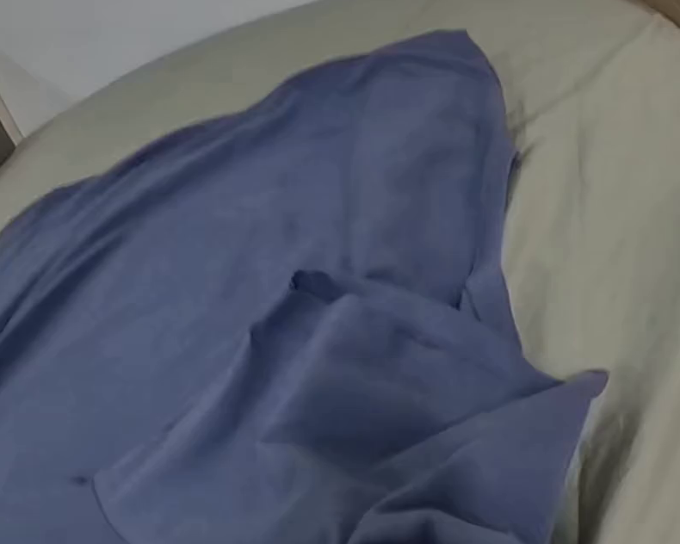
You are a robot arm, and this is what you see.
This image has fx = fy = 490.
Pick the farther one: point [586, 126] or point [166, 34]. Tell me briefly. Point [166, 34] is further.
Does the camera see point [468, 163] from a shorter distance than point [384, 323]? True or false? False
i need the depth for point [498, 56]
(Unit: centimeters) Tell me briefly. 46.0 cm from the camera.
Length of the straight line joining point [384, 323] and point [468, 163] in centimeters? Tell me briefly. Close to 14.0 cm.
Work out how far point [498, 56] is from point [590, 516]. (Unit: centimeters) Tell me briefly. approx 45.2 cm
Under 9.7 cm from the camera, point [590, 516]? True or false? False
